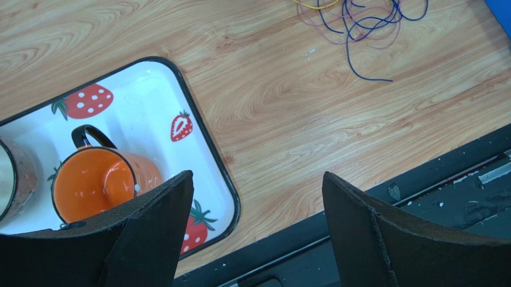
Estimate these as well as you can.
Operator: If air were blown at the orange mug at column 96, row 185 from the photo's middle outward, which way would the orange mug at column 96, row 185 be pushed, left or right?
Robot: Left.
Operator: Drag the orange mug at column 96, row 185 horizontally toward the nearest side edge of the frame. Which of its sides is at the back, right or left?
Robot: Right.
